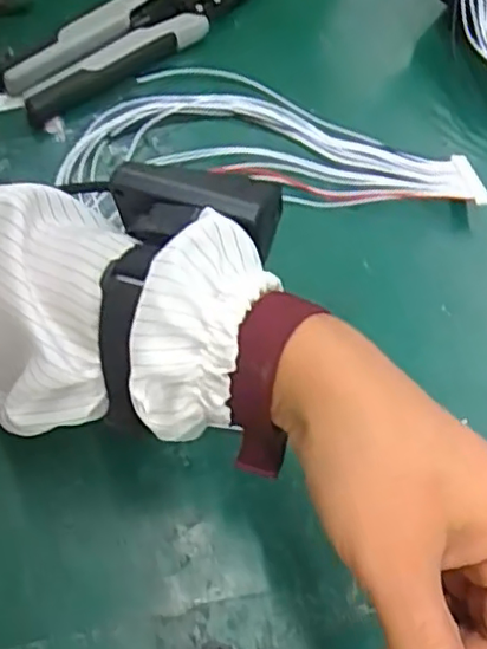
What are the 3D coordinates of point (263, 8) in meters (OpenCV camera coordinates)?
(0.012, -0.212, 0.537)

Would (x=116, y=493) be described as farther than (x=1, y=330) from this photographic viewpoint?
Yes

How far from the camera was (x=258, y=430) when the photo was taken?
0.956ft

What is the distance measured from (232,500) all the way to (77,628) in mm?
98

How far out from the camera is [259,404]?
28.0 centimetres

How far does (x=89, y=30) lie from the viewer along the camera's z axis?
18.41 inches

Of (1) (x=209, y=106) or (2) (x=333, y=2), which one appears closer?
(1) (x=209, y=106)

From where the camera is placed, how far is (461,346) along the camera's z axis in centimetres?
41.9

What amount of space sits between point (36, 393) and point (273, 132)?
0.24 meters

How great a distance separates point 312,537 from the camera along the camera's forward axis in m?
0.36

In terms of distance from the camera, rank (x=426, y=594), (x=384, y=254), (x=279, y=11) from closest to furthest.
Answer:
1. (x=426, y=594)
2. (x=384, y=254)
3. (x=279, y=11)

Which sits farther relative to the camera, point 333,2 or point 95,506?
point 333,2

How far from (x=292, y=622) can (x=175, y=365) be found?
5.92 inches

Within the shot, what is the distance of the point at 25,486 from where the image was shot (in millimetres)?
353

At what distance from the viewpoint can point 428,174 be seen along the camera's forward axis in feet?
1.50

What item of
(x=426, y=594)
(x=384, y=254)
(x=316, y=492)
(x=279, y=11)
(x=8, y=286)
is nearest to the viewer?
(x=426, y=594)

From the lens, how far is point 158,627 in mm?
328

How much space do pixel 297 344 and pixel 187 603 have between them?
0.15m

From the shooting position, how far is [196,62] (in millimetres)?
487

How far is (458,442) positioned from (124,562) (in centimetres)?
17.9

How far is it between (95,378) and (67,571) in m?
0.11

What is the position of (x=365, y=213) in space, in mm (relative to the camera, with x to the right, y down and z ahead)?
(71, -63, 446)

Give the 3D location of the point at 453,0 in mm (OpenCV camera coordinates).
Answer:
(128, -196, 493)
